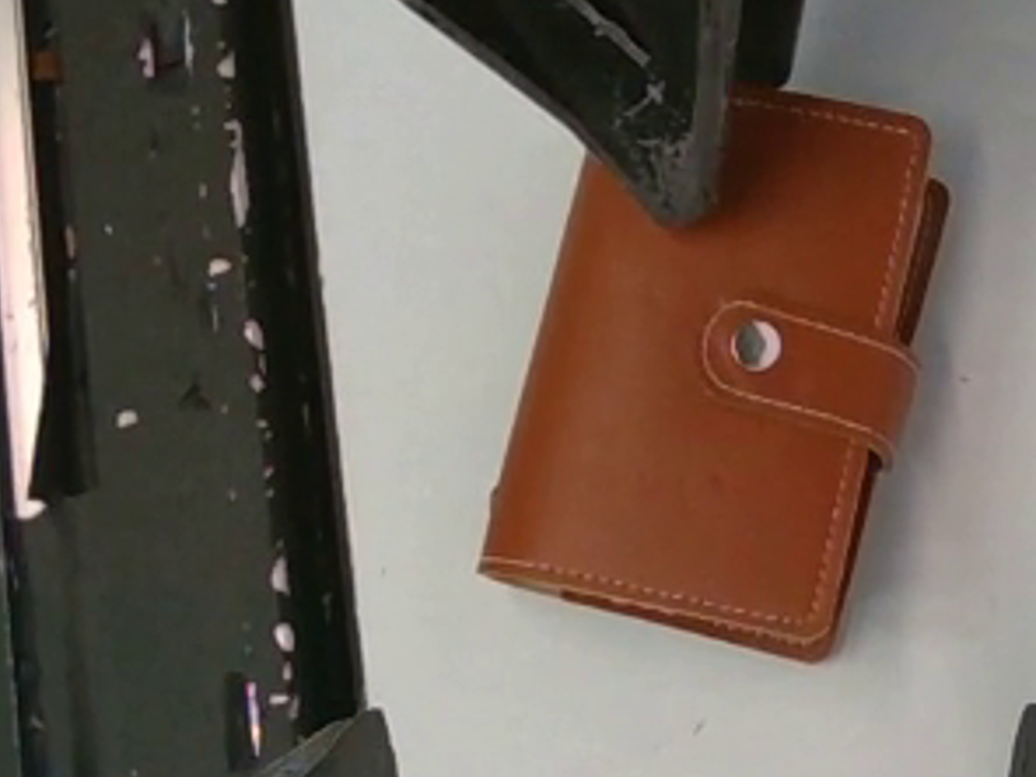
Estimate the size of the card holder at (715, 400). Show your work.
Actual size ≈ 10.6 cm
Opposite edges: (656, 620), (797, 96)
Size in the image = √((797 - 656)² + (620 - 96)²) = 543 px
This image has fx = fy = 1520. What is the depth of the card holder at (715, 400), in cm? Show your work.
Distance from the camera = focal length × actual size / size in the image = 1520 × 10.6 / 543 = 29.7 cm
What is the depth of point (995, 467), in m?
0.310
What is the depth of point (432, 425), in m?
0.323
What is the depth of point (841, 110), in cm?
29.4
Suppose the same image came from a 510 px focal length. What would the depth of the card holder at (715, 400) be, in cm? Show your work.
Distance from the camera = focal length × actual size / size in the image = 510 × 10.6 / 543 = 10.0 cm
